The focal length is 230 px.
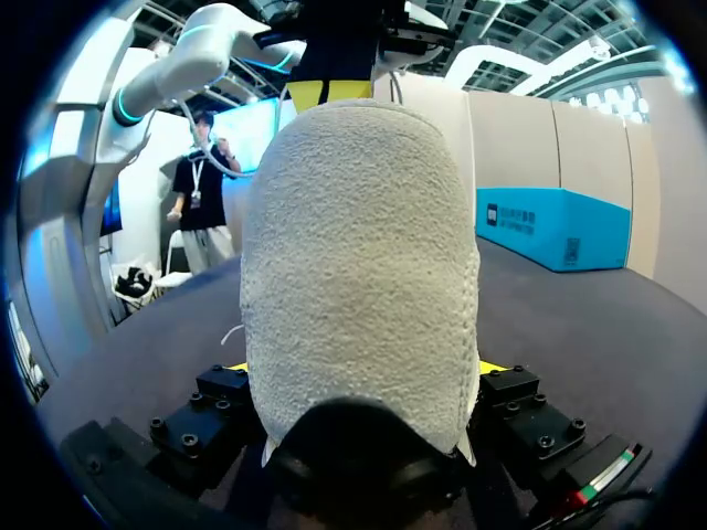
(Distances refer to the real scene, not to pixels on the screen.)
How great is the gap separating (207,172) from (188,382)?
1.50 metres

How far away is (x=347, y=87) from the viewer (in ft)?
0.28

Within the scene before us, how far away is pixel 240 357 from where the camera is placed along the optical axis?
0.492ft

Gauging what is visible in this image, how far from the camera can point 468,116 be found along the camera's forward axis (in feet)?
5.01

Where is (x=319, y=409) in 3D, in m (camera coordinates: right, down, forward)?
(-0.011, 0.032, 0.047)

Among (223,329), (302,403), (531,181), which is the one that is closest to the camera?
(302,403)

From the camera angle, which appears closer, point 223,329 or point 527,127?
point 223,329

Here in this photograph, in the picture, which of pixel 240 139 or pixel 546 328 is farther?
pixel 240 139

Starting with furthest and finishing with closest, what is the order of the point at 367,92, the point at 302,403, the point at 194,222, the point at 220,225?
the point at 220,225, the point at 194,222, the point at 367,92, the point at 302,403

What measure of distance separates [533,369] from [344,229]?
160mm

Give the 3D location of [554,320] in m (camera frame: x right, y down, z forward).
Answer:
(0.185, 0.049, 0.174)

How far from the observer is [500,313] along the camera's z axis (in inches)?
8.01

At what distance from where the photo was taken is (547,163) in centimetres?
133.8

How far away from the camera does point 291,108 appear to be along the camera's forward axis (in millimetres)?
1579

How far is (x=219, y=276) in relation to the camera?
0.34 m

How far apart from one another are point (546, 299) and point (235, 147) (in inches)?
87.12

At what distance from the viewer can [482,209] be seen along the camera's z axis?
1.894ft

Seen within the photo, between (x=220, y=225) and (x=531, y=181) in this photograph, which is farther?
(x=531, y=181)

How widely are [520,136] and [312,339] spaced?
2.14 metres

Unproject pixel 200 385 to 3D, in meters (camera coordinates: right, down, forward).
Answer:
(-0.062, 0.042, 0.062)

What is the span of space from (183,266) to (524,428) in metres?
2.35

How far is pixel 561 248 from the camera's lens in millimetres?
290
